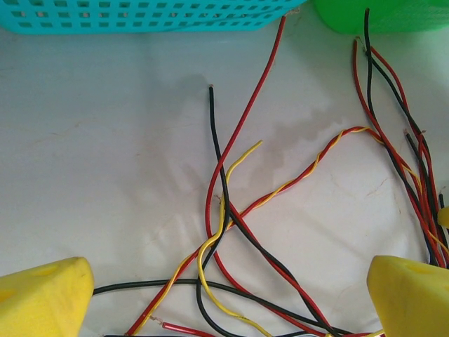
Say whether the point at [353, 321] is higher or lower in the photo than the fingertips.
lower
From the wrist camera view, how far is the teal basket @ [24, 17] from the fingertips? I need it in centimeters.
about 16.9cm
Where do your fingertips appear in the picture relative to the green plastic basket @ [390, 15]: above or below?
below
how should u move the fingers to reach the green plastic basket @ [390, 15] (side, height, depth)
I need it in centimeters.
14.1cm right, then 8.8cm up, then 20.3cm forward
